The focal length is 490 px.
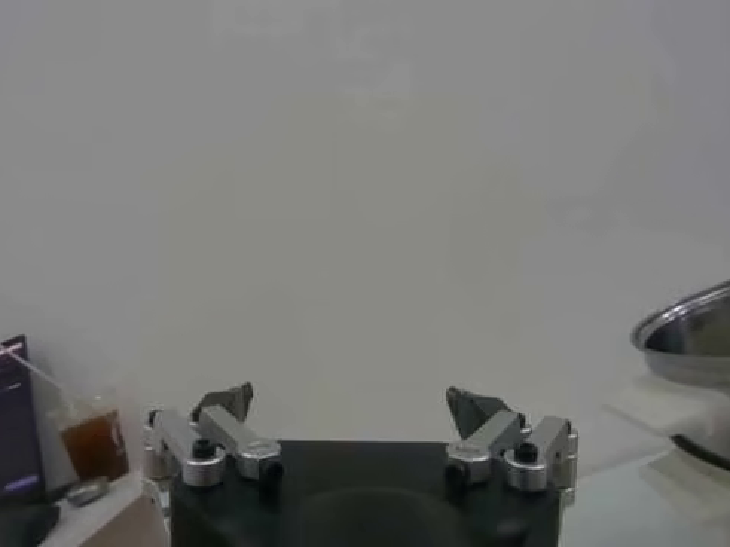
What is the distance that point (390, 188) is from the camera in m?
0.688

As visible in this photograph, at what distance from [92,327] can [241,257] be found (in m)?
0.260

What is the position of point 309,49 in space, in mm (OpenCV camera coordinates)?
(-80, -321, 697)

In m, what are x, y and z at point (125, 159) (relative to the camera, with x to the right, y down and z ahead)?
(-0.363, -0.172, 0.716)

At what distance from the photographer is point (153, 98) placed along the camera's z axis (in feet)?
2.339

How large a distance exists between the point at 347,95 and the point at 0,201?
56.8 centimetres

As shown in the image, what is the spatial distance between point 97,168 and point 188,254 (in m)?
0.198

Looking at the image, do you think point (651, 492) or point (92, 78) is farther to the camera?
point (92, 78)

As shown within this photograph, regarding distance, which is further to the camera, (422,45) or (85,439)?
(422,45)

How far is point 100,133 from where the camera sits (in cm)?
71.8

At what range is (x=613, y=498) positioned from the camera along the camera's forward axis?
59.4 centimetres

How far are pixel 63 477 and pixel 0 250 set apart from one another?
36.7cm

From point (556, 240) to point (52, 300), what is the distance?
74.9 cm

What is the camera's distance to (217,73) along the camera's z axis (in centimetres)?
70.6

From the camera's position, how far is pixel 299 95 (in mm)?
698

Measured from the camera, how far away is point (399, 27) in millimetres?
689

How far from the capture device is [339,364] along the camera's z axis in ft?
2.278

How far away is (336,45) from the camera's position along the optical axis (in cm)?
69.5

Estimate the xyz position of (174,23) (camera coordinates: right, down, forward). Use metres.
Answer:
(-0.285, -0.375, 0.711)

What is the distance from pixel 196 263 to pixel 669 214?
0.651 meters

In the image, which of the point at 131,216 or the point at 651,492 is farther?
the point at 131,216
